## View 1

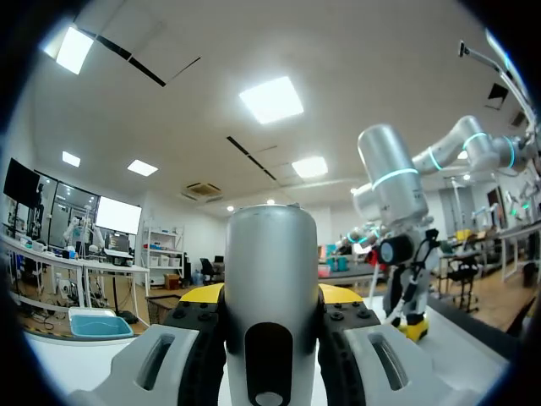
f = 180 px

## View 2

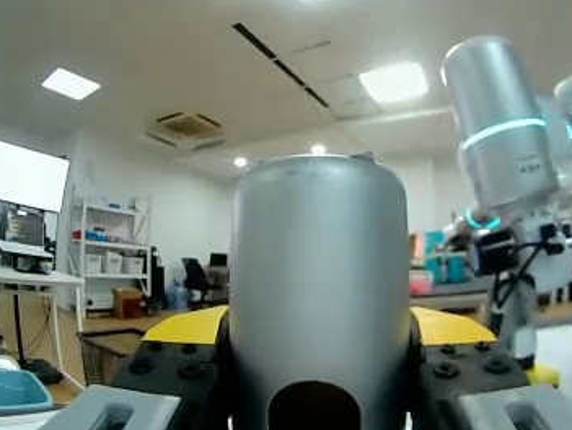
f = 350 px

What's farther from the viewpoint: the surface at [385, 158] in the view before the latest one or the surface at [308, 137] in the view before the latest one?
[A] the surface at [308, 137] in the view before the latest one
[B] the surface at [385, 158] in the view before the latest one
A
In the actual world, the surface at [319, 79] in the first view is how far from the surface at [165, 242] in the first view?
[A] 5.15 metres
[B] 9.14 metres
A
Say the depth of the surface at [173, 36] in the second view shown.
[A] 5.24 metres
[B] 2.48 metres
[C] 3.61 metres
B
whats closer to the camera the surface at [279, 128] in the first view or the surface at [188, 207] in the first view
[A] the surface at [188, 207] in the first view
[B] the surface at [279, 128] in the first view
B
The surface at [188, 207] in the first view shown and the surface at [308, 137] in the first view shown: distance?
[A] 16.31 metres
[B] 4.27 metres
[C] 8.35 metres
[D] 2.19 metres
B
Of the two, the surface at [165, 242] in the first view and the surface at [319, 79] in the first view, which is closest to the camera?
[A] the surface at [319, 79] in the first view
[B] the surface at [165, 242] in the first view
A
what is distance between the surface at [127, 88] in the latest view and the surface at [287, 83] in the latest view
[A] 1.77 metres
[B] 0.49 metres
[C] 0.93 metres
A
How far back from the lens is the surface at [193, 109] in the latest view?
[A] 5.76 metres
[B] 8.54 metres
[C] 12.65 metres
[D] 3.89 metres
D
